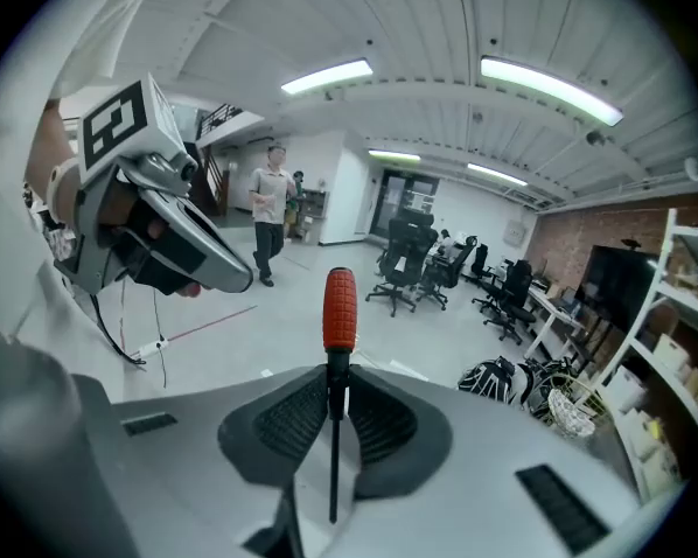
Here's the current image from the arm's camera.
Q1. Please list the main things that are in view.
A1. A screwdriver, a gripper, office chairs, people, shelving, a dark screen and ceiling lights are in view.

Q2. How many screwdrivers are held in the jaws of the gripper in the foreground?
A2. One screwdriver.

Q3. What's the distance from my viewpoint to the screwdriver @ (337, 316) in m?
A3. 0.12 meters

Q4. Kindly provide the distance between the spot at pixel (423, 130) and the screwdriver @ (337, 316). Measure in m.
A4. 3.73 meters

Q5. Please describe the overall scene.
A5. The photo shows a bright indoor workspace with a pale floor and a white ceiling, seen through a wide-angle lens. A gripper holds a tool in the foreground, while a person stands in the open area behind it. Office chairs and desks are farther back, and white shelving stands along the right side.

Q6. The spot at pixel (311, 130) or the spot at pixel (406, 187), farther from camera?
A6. The spot at pixel (406, 187)

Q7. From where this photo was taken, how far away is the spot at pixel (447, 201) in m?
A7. 4.02 meters

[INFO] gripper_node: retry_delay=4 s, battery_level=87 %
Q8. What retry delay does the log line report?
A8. The log line reports a retry delay of 4 s.

